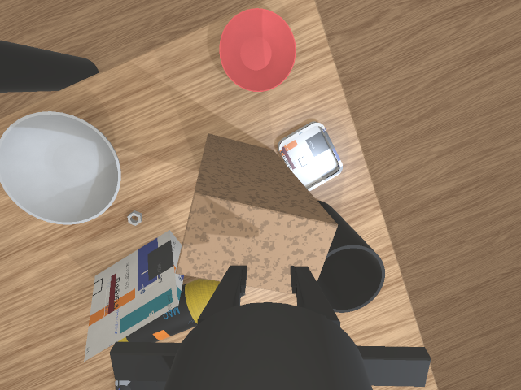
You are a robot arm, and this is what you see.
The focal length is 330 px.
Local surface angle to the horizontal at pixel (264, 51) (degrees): 0°
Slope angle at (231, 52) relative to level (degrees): 42°
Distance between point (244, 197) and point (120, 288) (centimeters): 29.6cm
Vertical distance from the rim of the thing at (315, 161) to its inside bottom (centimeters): 0.9cm
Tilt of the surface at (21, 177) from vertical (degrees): 31°
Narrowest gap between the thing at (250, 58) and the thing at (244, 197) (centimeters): 6.3cm
